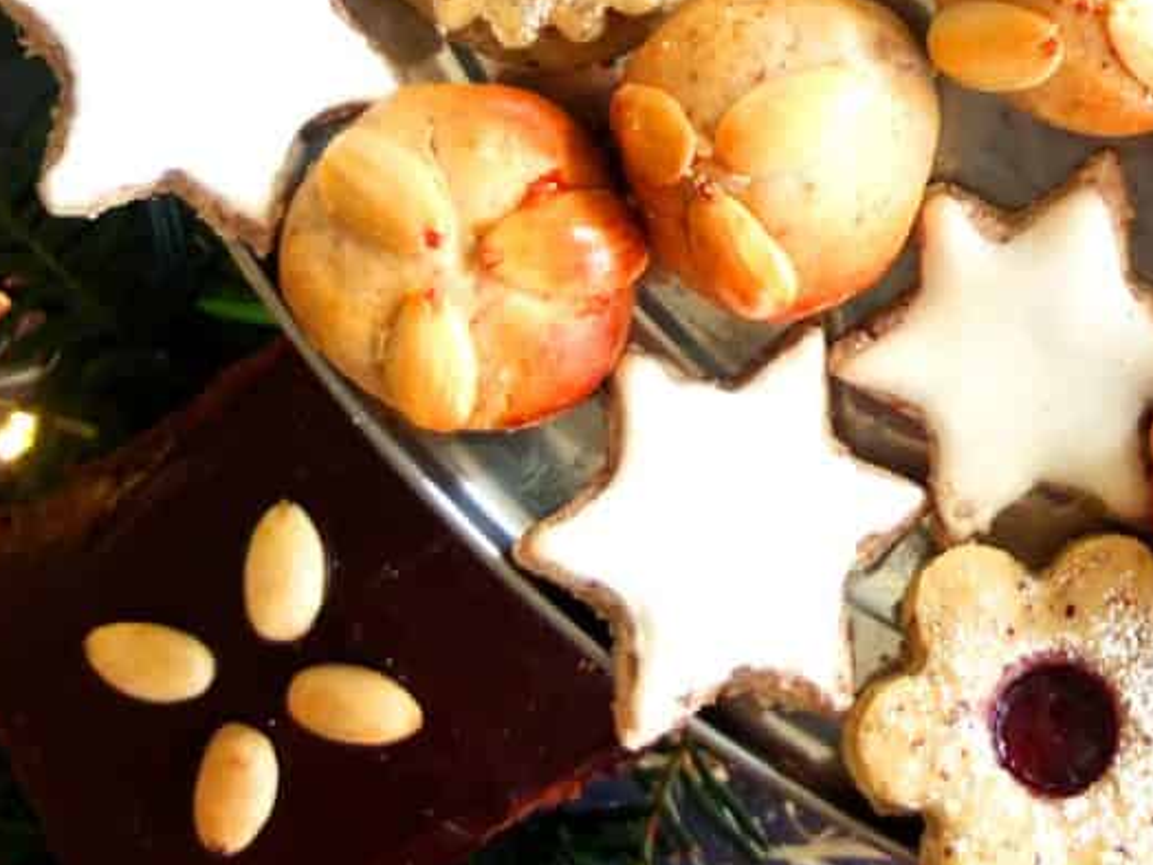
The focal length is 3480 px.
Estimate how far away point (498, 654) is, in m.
0.460
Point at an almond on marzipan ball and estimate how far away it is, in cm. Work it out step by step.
Pixel: (463, 258)
Edges: (320, 159), (617, 357)
Span in the image = sqrt((617 - 320)^2 + (357 - 159)^2) = 357 px
True span: about 4.5 cm
Distance = focal length * true span / span in the image = 3480 * 4.5 / 357 = 43.9 cm
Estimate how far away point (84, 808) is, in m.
0.475
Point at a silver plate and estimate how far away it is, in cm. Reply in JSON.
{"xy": [991, 141], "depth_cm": 45.5}
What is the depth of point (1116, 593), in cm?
44.0
